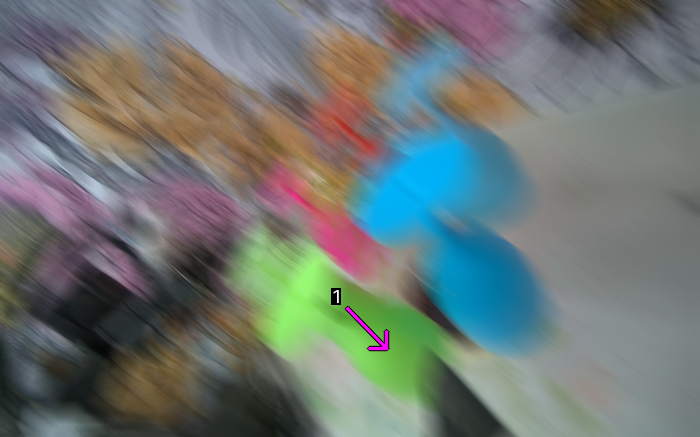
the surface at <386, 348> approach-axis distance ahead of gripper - 3.2 inches
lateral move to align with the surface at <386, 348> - 1.5 inches right
